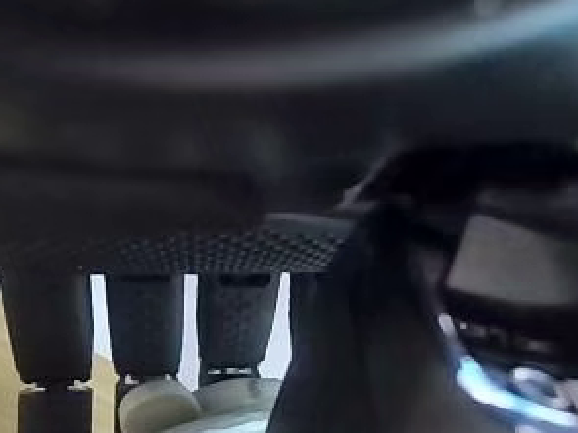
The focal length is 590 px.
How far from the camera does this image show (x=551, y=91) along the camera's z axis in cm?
5.7

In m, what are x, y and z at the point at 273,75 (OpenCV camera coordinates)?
(-0.002, -0.011, 0.053)

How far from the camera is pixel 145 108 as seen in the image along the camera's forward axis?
0.054 metres

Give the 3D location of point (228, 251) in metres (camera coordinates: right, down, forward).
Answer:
(-0.008, 0.005, 0.077)

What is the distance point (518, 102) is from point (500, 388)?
25 millimetres

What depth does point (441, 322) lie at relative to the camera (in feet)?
0.178

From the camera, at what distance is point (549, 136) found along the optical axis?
0.198ft

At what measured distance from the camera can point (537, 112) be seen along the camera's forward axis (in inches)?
2.31

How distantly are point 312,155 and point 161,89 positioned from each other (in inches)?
0.61

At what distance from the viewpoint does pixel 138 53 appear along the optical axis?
0.165ft

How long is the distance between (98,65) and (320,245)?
3.4cm

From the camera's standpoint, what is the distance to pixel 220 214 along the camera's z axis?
64 millimetres

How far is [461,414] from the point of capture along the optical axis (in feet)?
0.170

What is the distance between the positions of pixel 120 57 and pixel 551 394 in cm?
4.7

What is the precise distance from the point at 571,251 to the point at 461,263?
1.0 cm

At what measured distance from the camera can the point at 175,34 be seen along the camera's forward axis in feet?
0.165

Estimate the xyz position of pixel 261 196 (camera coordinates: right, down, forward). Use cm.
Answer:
(-0.3, -0.2, 6.3)
